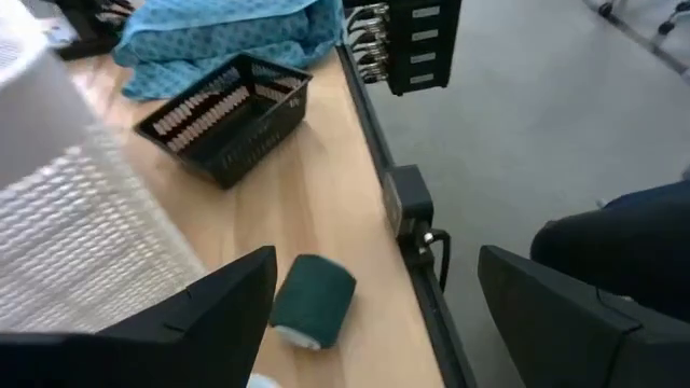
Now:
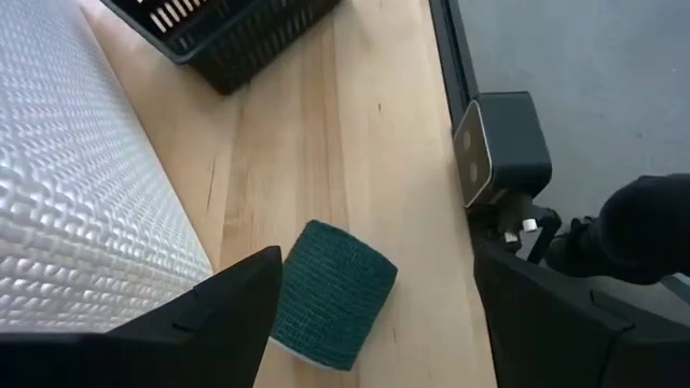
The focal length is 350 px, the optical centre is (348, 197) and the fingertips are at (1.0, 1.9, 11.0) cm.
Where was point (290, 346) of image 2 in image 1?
[292, 326]
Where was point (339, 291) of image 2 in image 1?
[320, 290]
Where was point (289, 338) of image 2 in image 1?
[291, 321]
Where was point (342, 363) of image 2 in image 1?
[327, 336]
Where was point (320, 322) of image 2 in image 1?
[311, 309]
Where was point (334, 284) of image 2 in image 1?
[317, 286]
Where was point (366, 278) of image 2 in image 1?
[337, 282]
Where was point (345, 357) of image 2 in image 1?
[329, 332]
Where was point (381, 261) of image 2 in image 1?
[345, 273]
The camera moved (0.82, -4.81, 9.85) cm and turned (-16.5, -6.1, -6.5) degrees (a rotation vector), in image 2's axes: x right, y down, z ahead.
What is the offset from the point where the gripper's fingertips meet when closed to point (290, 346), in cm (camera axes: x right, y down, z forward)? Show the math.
Same point in image 1: (292, 326)
Lens distortion: small
Without the rotation = (292, 326) rotated by (16.5, 6.1, 6.5) degrees = (324, 215)
Parallax in y = 215 - 346 = -131 px
Pixels from centre = 215 - 197 = 18 px
Depth = (focal length * move down - pixels from centre * move ahead) / parallax = (350 * (-4.81) - 18 * 9.85) / (-131) = (-1683.5 - 177.3) / (-131) = -1860.8 / (-131) = 14.2 cm
Right of the camera = (x - centre x) * depth / focal length = (290 - 348) * 14.2 / 350 = -2.4 cm
Down from the camera = (y - centre y) * depth / focal length = (346 - 197) * 14.2 / 350 = 6.0 cm
From the fingertips = (right, down, depth) - fingertips = (-2.4, 6.0, 14.2) - (1.0, 1.9, 11.0) = (-3.4, 4.1, 3.2) cm
Would the fingertips close on that exact spot? no
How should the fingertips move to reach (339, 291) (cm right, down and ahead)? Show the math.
Same point in image 1: (320, 290)
Lens distortion: small
Without the rotation = (320, 290) rotated by (16.5, 6.1, 6.5) degrees = (353, 186)
Parallax in y = 186 - 291 = -105 px
Pixels from centre = 186 - 197 = -11 px
Depth = (focal length * move down - pixels from centre * move ahead) / parallax = (350 * (-4.81) - (-11) * 9.85) / (-105) = (-1683.5 - (-108.35)) / (-105) = -1575.15 / (-105) = 15.0 cm
Right of the camera = (x - centre x) * depth / focal length = (339 - 348) * 15.0 / 350 = -0.4 cm
Down from the camera = (y - centre y) * depth / focal length = (291 - 197) * 15.0 / 350 = 4.0 cm
From the fingertips = (right, down, depth) - fingertips = (-0.4, 4.0, 15.0) - (1.0, 1.9, 11.0) = (-1.4, 2.1, 4.0) cm
Would the fingertips close on that exact spot? no
